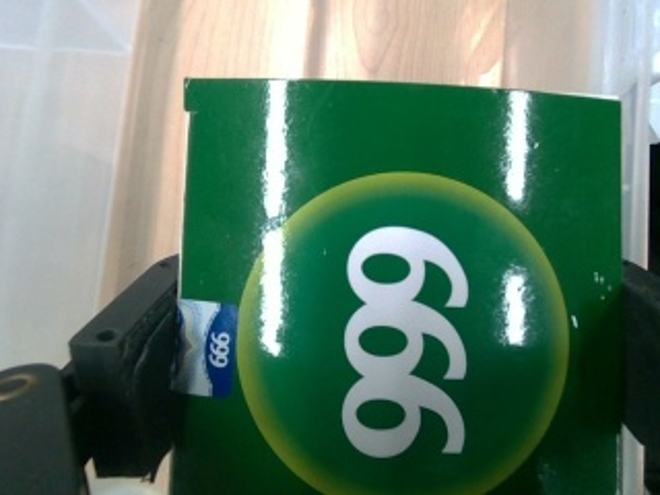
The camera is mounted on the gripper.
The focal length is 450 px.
[INFO] the glossy green box located at x=399, y=300 distance to camera: 0.074 m
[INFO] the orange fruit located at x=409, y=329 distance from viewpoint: no orange fruit in this image
[INFO] lens-to-point x=444, y=56 distance: 0.218 m
